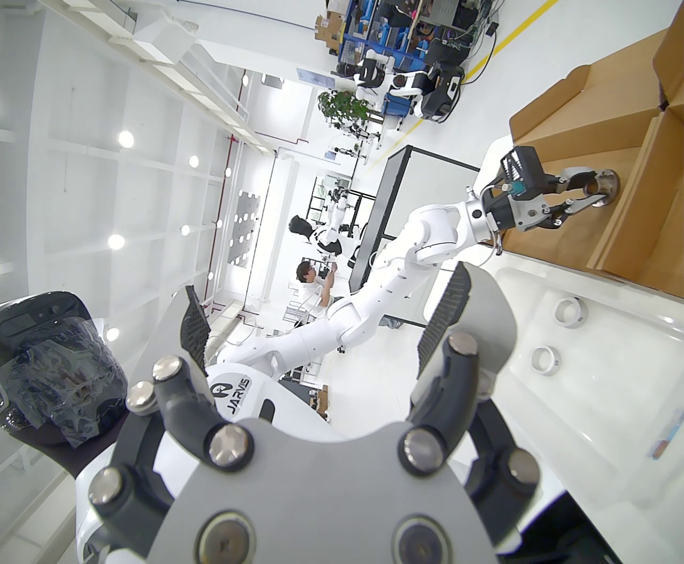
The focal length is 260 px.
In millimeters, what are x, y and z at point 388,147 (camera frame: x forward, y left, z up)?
(4744, -1118, 2464)

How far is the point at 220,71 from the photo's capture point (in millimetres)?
4365

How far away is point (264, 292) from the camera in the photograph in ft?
21.757

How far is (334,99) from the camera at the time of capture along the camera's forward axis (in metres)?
4.110

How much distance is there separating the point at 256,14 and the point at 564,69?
3738 millimetres

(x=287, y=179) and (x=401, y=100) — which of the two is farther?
(x=287, y=179)

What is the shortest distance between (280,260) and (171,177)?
116.49 inches

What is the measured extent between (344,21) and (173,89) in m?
2.633

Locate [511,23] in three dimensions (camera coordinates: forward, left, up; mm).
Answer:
(2071, -1692, 2349)

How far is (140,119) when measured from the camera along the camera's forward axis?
11.190ft

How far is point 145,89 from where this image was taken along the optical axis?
3.355 meters

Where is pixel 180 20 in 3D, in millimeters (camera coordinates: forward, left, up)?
(3086, 1932, 3397)

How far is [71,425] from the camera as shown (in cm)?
31.6

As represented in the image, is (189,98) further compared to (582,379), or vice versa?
(189,98)

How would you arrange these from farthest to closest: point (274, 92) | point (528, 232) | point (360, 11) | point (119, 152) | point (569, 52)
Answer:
point (274, 92) → point (360, 11) → point (119, 152) → point (569, 52) → point (528, 232)

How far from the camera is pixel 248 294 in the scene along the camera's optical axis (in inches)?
263.74

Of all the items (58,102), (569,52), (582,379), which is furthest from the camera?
(58,102)

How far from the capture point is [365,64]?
320.3 centimetres

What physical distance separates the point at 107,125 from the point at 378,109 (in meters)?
3.789

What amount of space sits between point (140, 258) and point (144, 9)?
3.295 meters

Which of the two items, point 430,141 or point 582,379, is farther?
point 430,141

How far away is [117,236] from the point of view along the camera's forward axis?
3.493 meters

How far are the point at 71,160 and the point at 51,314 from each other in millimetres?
3639
